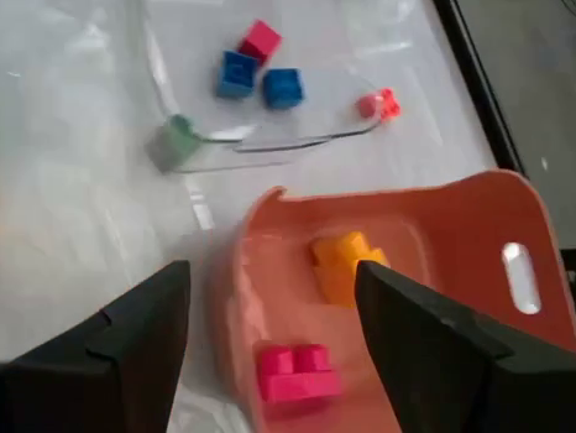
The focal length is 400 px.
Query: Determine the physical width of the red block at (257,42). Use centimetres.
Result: ~3.0 cm
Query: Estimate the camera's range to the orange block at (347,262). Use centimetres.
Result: ~34.1 cm
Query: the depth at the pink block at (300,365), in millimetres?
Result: ~342 mm
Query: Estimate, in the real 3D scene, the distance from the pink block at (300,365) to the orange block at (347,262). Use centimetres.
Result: ~9.7 cm
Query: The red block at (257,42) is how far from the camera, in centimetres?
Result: ~36.0 cm
